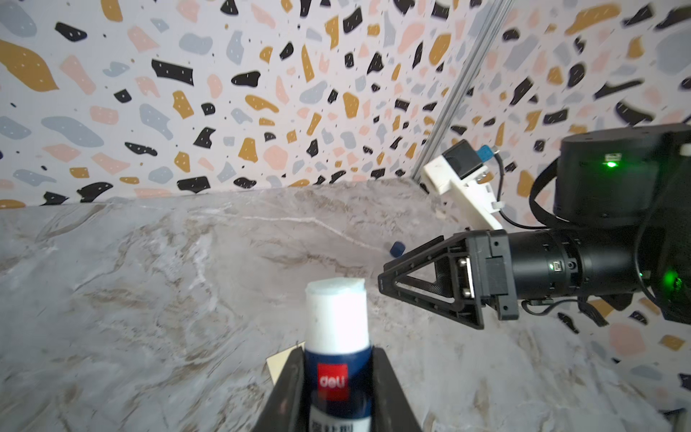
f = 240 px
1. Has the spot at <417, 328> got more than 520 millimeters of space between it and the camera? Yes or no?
No.
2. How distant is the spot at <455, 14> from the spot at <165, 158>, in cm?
67
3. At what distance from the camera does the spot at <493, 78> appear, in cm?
62
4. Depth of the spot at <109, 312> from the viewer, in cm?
30
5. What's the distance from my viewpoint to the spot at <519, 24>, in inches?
22
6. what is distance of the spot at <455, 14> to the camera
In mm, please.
539
